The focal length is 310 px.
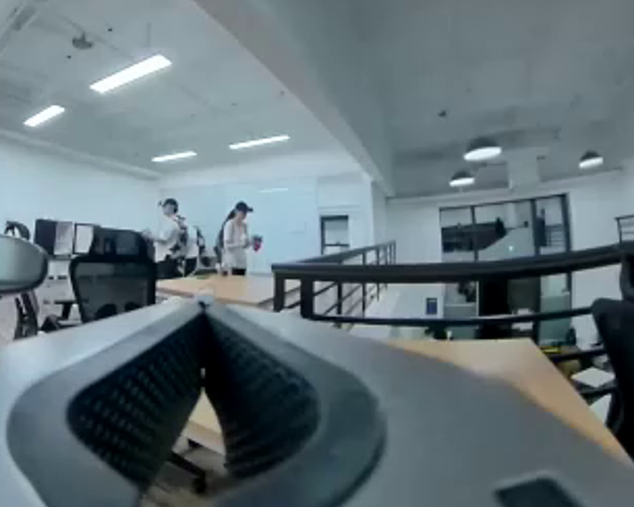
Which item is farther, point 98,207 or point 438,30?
point 98,207

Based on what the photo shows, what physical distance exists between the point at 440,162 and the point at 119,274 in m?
6.301

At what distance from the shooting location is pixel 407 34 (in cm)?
324.8

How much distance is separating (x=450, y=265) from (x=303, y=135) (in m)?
4.917

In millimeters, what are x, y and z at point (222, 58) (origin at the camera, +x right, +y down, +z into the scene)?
(-1149, -2575, 3471)

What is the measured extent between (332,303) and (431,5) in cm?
317.6

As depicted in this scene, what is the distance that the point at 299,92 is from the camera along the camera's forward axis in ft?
6.581

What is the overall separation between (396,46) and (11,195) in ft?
21.034

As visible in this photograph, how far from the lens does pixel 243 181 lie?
5774 mm

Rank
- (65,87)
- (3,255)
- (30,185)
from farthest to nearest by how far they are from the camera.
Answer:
(30,185)
(65,87)
(3,255)

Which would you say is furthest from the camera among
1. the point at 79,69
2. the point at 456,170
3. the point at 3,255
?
the point at 456,170

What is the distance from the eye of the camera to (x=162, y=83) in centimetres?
383.8

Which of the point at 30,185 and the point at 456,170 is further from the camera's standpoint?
the point at 456,170

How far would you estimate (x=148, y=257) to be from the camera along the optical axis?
156.7 centimetres

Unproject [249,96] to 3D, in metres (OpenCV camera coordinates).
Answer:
(-1.021, -2.587, 4.658)

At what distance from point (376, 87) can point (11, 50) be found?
5.459m

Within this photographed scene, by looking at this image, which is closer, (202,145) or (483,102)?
(483,102)

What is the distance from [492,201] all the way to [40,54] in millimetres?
8184

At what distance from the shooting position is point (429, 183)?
6.374 meters

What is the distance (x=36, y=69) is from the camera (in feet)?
8.779

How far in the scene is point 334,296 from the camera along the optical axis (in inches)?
110.78

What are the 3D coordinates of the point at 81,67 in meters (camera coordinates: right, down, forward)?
(-3.229, -2.497, 2.950)

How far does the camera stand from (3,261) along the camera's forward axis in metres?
0.100
